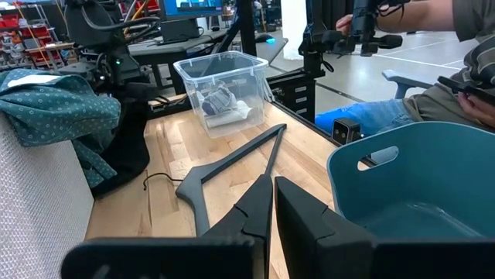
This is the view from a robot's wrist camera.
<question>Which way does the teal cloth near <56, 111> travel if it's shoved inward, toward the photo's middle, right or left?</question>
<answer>Right</answer>
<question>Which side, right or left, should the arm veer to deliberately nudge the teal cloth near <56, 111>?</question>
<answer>Left</answer>
